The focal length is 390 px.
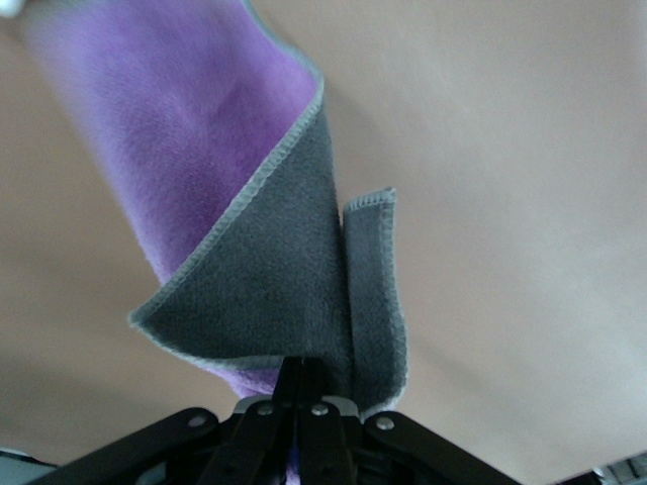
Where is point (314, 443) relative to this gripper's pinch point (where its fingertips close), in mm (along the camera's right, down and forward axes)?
(7, -12, -64)

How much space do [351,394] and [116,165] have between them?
0.283 m

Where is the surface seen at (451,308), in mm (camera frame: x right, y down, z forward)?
(183, 91, 576)

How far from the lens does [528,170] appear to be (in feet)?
1.432

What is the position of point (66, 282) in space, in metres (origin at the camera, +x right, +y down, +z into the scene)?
(-0.305, 0.042, 0.454)

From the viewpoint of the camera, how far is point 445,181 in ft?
1.419

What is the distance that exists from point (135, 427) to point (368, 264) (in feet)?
2.377

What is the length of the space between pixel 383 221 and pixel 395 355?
0.130 ft

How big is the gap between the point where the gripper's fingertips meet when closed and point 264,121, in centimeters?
21.3

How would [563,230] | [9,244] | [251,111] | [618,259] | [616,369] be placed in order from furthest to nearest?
[616,369], [618,259], [563,230], [9,244], [251,111]

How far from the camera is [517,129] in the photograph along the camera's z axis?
0.403 m

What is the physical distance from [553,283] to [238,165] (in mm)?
508

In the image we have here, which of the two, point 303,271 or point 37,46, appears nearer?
point 303,271

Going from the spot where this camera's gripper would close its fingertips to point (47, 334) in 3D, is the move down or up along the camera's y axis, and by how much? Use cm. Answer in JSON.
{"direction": "down", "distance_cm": 5.2}

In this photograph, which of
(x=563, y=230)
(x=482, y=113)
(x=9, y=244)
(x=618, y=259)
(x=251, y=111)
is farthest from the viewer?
(x=618, y=259)

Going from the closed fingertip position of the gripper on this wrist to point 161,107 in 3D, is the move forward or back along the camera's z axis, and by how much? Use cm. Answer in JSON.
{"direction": "forward", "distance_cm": 12.3}

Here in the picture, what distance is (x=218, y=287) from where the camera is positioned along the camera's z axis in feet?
0.406

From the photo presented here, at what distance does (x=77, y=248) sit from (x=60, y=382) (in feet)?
0.894

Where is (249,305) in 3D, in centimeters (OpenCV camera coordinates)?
(-2.5, 1.9, 12.6)

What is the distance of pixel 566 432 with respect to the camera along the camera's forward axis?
948 millimetres

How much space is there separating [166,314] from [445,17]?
334mm

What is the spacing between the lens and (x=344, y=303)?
5.04 inches

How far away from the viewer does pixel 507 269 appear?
538mm

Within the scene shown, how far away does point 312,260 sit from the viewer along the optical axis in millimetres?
129

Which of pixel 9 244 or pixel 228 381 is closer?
pixel 228 381

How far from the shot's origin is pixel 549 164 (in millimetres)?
436
